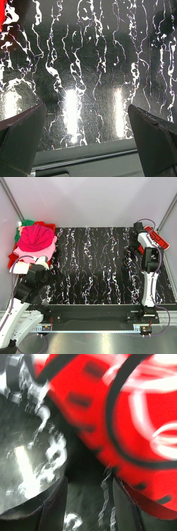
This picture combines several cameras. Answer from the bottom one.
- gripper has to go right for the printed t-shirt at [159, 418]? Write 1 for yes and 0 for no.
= 1
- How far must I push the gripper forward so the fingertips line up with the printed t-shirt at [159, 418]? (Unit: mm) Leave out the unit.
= 6
